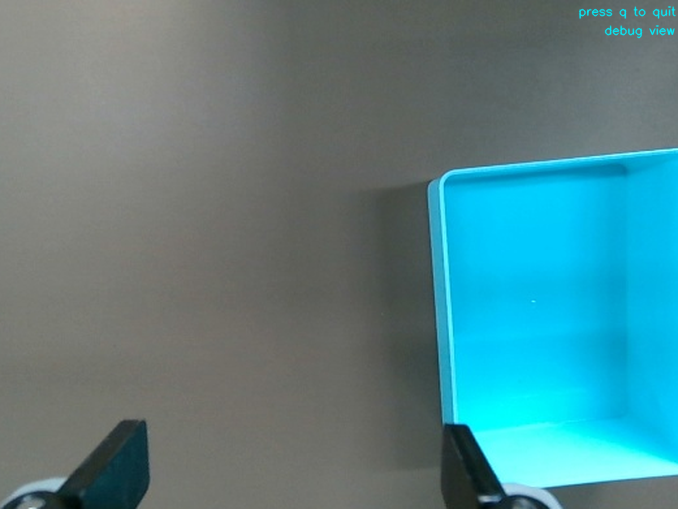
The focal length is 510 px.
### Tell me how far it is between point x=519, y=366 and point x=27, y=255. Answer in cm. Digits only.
56.6

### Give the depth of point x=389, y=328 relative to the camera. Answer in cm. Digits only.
56.9

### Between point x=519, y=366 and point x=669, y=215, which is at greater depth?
point x=519, y=366

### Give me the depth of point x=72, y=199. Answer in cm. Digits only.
53.9

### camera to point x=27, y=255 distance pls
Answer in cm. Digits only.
54.6

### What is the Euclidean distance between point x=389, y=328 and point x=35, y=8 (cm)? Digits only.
50.4

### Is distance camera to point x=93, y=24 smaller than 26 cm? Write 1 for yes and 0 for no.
0

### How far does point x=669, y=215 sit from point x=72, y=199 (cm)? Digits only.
61.8

